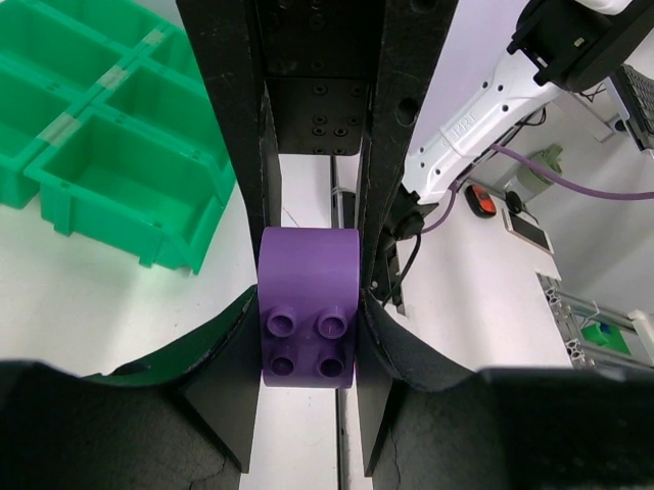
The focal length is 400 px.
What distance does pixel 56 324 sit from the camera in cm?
37.1

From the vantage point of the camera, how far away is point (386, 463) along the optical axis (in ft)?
0.219

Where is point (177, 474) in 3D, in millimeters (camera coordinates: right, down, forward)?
(-25, 38, 66)

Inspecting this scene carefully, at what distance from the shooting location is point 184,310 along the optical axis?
44.1 cm

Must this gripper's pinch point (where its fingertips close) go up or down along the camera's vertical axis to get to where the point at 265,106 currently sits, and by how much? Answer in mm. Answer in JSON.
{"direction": "up", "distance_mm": 69}

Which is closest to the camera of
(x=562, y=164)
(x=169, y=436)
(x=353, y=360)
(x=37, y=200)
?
(x=169, y=436)

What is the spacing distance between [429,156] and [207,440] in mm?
466

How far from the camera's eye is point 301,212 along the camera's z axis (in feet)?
2.046

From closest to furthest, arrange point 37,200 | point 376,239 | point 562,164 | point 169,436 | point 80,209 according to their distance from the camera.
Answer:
point 169,436 < point 376,239 < point 80,209 < point 37,200 < point 562,164

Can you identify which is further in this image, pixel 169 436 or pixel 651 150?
pixel 651 150

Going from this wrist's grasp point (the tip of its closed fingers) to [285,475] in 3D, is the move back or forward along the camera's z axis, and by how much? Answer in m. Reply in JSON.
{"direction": "forward", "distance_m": 0.248}

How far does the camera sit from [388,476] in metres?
0.076

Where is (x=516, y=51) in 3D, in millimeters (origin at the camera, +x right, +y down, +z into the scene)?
(195, -200, 404)

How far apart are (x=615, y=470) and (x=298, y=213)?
1.956ft

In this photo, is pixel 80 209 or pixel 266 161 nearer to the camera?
pixel 266 161

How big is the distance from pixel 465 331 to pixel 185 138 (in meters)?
0.537

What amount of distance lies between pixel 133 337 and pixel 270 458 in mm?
184

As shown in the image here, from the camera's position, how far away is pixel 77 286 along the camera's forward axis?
399mm

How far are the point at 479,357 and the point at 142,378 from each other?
66.1 centimetres

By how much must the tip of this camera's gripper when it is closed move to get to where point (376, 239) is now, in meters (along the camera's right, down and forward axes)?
(0.026, -0.021, 0.008)

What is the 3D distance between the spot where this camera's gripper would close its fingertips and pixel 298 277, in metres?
0.026

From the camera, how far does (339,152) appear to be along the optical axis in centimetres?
19.6

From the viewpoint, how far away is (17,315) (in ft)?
1.181

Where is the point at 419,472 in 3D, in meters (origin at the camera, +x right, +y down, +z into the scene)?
(0.013, 0.032, 0.056)

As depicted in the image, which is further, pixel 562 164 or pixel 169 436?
pixel 562 164

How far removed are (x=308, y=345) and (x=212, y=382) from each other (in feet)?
0.192

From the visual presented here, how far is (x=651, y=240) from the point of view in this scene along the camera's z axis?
4.387 ft
